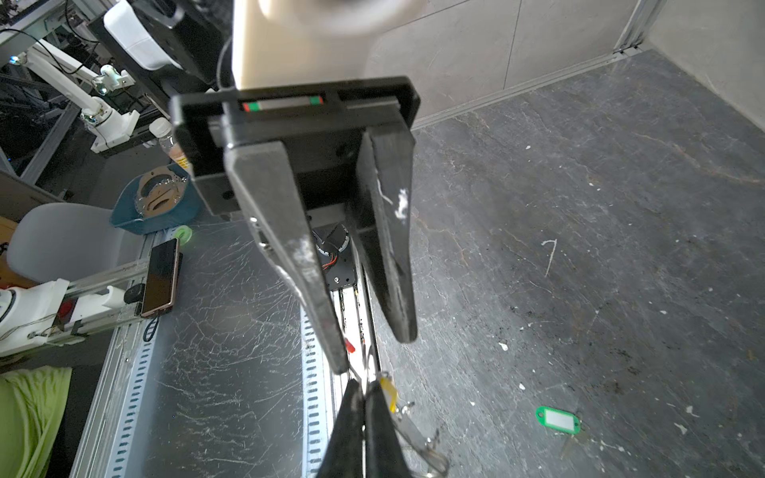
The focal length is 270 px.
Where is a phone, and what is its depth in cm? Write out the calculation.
Location: (163, 259)
Opposite edges: (157, 311), (167, 241)
Apparent size = √((167 - 157)² + (311 - 241)²) = 71 px
Physical size ≈ 16.0 cm
Distance from the camera = focal length · physical size / apparent size = 270 · 16.0 / 71 = 60.8 cm
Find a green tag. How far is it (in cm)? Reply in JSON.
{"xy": [559, 420], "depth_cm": 34.8}
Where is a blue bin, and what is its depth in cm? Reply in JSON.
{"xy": [126, 218], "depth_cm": 71.3}
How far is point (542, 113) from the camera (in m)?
0.578
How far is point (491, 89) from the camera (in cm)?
69.4
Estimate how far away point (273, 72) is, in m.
0.095
